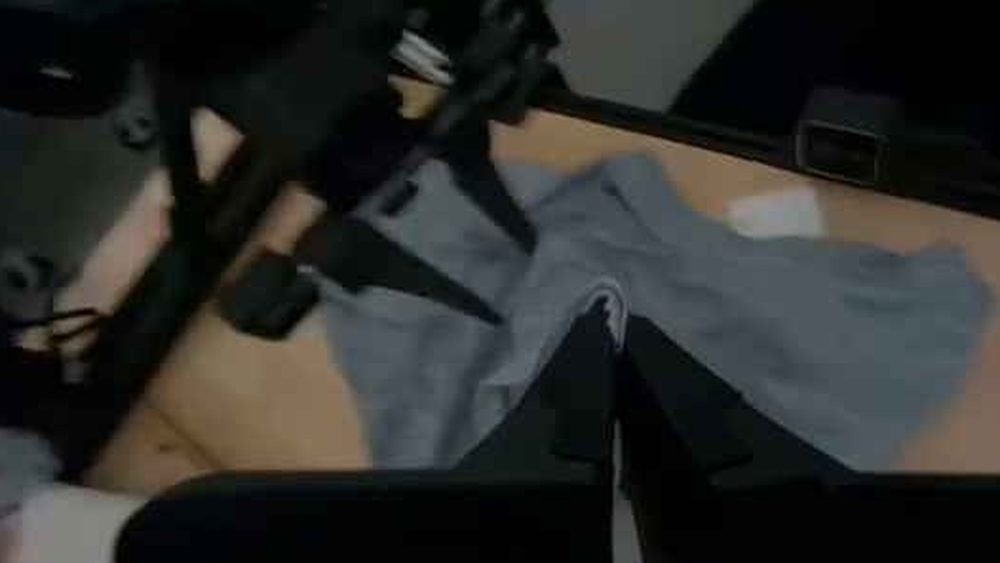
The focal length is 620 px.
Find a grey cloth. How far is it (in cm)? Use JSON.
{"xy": [829, 322], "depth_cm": 32.8}
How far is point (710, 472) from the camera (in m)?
0.062
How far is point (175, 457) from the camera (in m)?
0.443
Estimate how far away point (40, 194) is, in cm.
216.0
